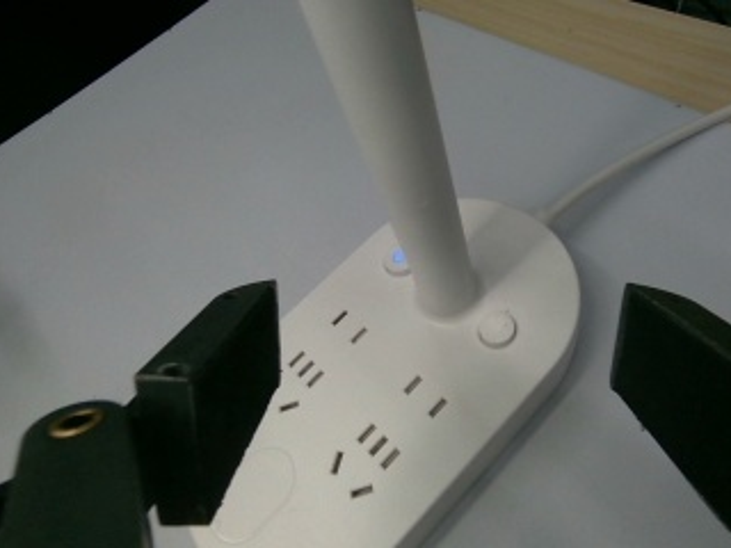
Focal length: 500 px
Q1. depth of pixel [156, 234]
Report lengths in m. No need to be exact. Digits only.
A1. 0.32

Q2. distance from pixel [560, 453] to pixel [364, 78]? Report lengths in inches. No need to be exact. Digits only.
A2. 6

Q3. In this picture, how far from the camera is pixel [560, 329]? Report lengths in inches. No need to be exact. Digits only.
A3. 7

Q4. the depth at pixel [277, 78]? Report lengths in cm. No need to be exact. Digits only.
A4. 37

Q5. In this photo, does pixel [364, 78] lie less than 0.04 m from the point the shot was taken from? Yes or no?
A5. no

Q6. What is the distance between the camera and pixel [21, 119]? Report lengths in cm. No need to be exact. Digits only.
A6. 50

